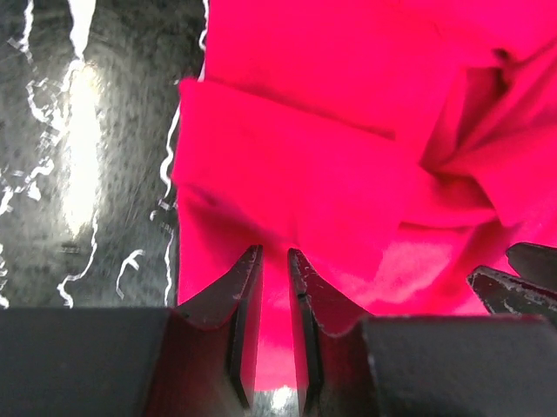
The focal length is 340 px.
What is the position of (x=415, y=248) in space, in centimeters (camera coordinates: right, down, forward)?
(6.5, 1.7, 16.2)

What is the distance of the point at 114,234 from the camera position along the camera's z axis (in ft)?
0.485

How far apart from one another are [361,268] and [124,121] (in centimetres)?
10.7

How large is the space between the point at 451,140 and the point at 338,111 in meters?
0.057

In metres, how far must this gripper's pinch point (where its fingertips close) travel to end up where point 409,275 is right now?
0.071

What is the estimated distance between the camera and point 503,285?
0.141m

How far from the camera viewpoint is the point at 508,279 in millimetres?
142

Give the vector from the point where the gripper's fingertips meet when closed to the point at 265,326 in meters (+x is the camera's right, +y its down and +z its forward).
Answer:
(-0.005, 0.037, 0.017)

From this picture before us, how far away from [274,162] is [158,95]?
0.052 meters

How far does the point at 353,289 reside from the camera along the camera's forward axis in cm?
17.2

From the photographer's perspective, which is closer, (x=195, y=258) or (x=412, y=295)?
(x=195, y=258)

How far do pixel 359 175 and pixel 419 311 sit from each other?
10.2 centimetres

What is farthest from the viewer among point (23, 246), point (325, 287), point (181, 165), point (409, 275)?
point (409, 275)

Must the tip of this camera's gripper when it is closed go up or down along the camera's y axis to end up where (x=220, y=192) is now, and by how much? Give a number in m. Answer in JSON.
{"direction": "up", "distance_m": 0.026}

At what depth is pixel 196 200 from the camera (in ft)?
0.430

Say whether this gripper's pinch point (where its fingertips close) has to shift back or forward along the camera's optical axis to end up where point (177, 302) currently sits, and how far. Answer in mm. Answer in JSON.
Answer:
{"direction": "forward", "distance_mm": 22}

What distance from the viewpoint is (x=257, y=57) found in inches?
4.81

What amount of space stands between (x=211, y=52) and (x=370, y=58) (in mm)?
59

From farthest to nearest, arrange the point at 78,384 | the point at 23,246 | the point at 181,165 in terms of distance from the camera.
the point at 23,246, the point at 181,165, the point at 78,384

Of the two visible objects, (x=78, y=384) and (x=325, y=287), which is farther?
(x=325, y=287)

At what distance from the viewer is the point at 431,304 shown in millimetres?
182

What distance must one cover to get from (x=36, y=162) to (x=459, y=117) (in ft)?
0.574

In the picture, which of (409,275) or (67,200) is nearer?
(67,200)

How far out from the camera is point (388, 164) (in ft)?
0.421

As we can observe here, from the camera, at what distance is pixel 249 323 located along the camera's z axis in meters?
0.078

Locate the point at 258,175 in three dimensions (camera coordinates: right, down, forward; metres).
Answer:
(-0.007, -0.013, 0.122)

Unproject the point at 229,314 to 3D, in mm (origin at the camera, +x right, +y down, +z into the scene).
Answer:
(-11, 22, 74)
